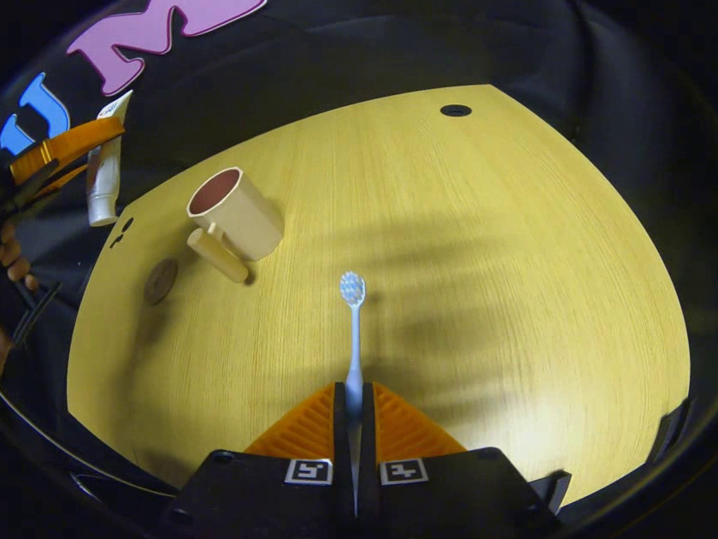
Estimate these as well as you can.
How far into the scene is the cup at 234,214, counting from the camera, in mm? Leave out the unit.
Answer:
259
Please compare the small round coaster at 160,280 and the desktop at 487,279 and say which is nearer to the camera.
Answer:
desktop
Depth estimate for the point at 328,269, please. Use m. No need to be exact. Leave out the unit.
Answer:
0.28
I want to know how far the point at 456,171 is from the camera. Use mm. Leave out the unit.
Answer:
304
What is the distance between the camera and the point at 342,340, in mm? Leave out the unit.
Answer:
239
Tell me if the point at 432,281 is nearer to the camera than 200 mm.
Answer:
No.
